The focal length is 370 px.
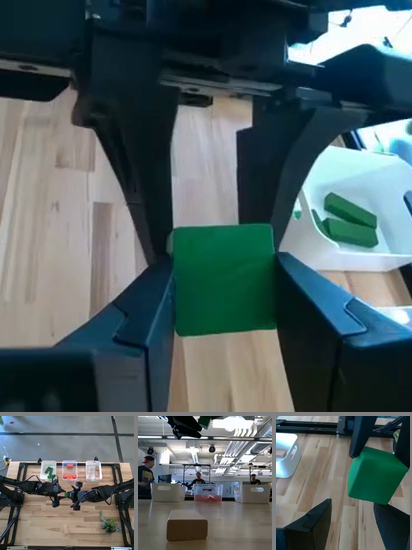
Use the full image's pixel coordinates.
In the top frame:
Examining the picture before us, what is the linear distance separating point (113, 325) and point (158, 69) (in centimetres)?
8.8

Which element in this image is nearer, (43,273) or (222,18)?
(222,18)

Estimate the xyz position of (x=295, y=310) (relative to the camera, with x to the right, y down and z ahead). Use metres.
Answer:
(0.018, 0.021, 0.077)

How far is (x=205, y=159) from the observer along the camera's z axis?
0.50 m

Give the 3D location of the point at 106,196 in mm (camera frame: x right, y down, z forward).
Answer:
(-112, -11, 410)

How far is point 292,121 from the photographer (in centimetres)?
15.8

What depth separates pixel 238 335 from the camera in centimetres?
37.9

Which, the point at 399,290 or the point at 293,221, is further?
the point at 399,290

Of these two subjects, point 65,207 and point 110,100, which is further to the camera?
point 65,207

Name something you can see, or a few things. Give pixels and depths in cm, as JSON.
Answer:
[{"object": "green cube", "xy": [225, 278], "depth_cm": 10.1}]

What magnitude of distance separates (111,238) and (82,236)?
0.099 ft

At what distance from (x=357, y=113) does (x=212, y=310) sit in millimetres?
117

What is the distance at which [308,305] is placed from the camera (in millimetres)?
77

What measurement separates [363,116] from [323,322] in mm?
127

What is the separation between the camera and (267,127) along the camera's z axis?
0.546ft

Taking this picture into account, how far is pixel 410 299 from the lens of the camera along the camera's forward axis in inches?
19.54

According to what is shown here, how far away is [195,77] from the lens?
136 mm

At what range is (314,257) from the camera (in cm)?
42.2
